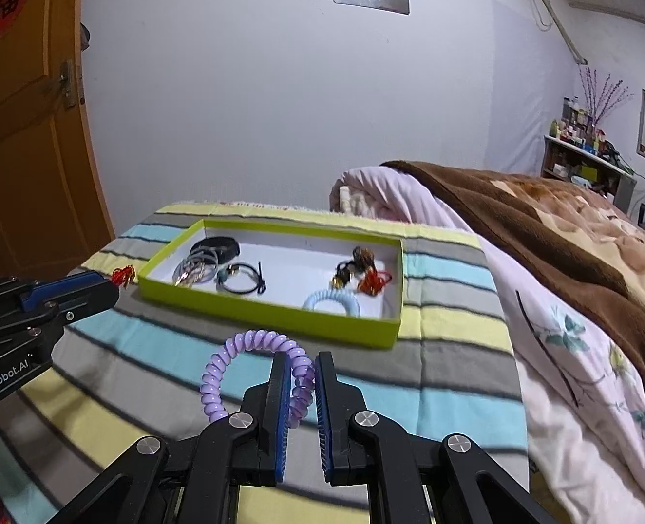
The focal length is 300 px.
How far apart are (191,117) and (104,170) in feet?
1.589

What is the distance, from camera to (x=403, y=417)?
0.194m

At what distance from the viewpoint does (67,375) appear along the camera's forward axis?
0.644 ft

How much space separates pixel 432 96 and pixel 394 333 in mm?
1532

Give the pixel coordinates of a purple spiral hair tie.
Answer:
(248, 354)

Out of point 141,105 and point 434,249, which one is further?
point 141,105

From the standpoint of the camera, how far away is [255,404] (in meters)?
0.083

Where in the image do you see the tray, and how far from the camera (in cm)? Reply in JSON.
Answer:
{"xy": [263, 308], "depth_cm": 25.7}

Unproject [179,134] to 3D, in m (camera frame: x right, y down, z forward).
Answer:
(-0.612, -0.576, 1.126)

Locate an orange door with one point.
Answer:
[19, 120]

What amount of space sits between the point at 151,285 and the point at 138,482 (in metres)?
0.280

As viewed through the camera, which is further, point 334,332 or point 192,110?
point 192,110

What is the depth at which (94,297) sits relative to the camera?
5.25 inches

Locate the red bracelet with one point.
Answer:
(124,274)

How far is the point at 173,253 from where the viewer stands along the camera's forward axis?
35.0 cm

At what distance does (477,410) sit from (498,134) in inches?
75.97

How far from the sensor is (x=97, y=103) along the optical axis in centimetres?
91.3

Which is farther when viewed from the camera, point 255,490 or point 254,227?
point 254,227

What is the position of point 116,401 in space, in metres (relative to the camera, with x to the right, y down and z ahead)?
(-0.171, 0.114, 0.186)

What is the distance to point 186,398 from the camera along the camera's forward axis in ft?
0.658

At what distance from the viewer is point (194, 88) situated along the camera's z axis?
1.044m
